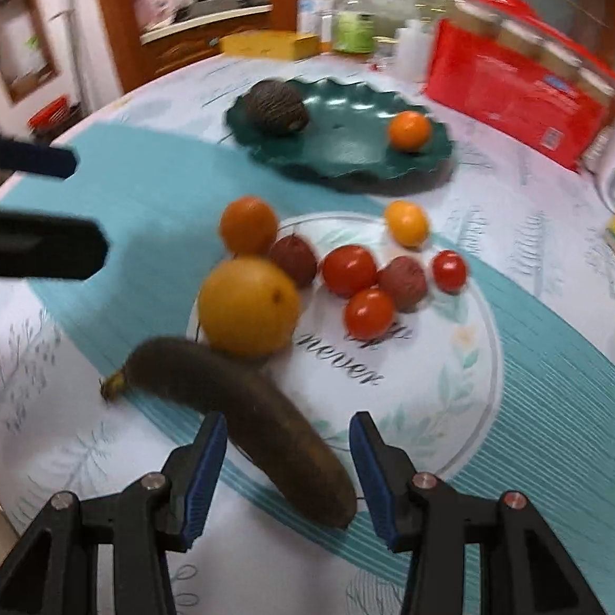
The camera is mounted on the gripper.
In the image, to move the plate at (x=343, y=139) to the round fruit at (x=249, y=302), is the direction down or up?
down
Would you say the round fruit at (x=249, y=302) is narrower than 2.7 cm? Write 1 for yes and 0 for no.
0
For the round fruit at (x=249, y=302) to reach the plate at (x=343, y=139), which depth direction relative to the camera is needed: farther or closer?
farther
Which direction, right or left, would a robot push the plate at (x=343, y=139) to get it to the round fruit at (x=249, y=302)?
left
